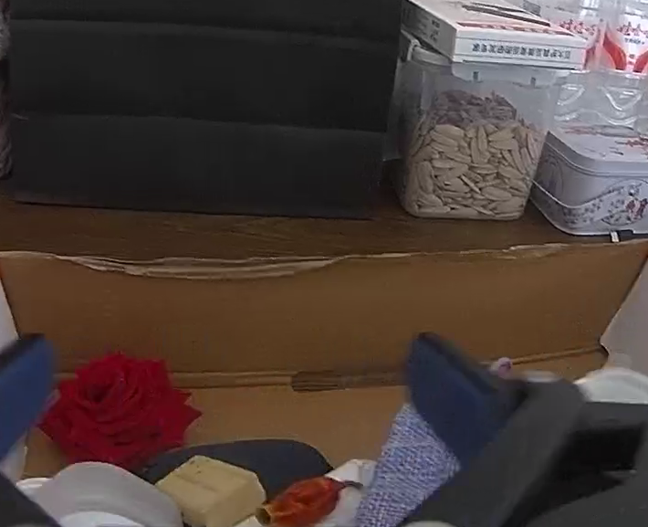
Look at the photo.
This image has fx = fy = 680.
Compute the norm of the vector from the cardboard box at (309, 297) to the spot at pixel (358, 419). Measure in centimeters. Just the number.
6.1
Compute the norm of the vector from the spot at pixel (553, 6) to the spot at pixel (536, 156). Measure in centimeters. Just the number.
13.0
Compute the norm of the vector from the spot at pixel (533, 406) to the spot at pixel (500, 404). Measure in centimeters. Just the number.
1.3
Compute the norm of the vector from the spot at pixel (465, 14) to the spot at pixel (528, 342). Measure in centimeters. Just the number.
21.4
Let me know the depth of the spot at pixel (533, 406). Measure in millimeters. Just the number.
97
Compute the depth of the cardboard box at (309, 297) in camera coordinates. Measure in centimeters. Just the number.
29.3
